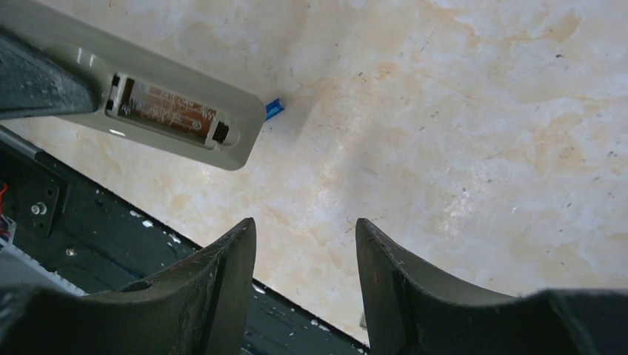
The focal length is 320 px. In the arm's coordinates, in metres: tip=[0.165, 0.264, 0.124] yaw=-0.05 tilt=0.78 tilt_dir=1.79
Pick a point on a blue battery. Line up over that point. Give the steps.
Blue battery: pixel (275, 107)
Where the gripper would land: (343, 188)
Gap right in the image ≈ -0.052 m
Gap up in the image ≈ 0.063 m
Image right, in the arm's axes = (cos(yaw), sin(yaw)) = (cos(-0.05), sin(-0.05)) = (0.999, -0.050)
Image up, in the arm's axes = (-sin(yaw), cos(yaw)) = (0.050, 0.999)
Move = gap right × image right + gap up × image up = -0.052 × (0.999, -0.050) + 0.063 × (0.050, 0.999) = (-0.049, 0.066) m
Goal = tip + move = (0.165, 0.264) + (-0.049, 0.066) = (0.116, 0.330) m
Distance to move = √((-0.049)² + 0.066²) = 0.082 m
Lined up before moving (within 0.02 m)? 0.082 ≥ 0.02, so no
